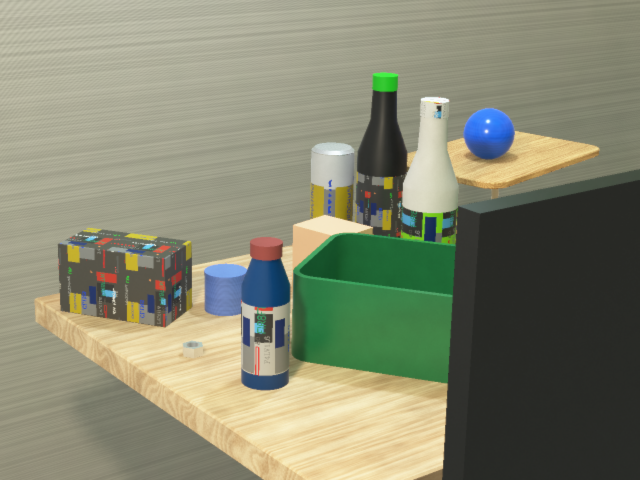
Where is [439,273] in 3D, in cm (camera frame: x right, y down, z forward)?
(12.7, 3.6, 133.1)

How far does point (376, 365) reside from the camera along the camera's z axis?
3.973ft

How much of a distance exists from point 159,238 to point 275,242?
9.70 inches

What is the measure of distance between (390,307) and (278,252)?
0.126 meters

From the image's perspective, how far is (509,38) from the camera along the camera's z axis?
2.236 meters

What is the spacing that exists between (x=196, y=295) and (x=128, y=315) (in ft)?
0.353

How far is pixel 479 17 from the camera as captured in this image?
217.8cm

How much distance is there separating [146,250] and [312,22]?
756 millimetres

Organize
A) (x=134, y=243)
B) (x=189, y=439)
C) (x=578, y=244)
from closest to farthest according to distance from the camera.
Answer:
(x=578, y=244) < (x=134, y=243) < (x=189, y=439)

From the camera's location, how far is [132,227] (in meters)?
1.856

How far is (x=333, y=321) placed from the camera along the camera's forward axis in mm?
1213

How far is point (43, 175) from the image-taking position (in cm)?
174.6

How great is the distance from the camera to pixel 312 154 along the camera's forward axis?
5.020 ft

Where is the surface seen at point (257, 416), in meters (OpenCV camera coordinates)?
(-0.056, 0.157, 1.115)

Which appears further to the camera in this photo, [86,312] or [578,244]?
[86,312]

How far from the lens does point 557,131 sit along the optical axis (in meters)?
2.377

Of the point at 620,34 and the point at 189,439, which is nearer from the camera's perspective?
the point at 189,439
